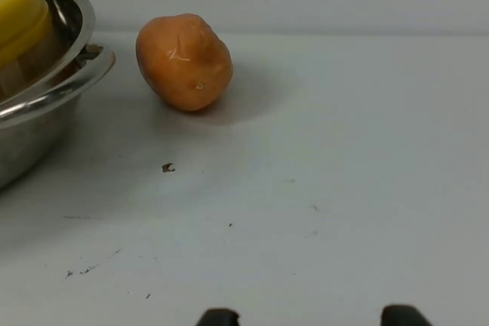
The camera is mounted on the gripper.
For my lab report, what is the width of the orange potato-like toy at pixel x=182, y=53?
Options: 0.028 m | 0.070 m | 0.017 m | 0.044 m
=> 0.070 m
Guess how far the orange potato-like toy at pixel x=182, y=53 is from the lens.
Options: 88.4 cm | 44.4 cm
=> 44.4 cm
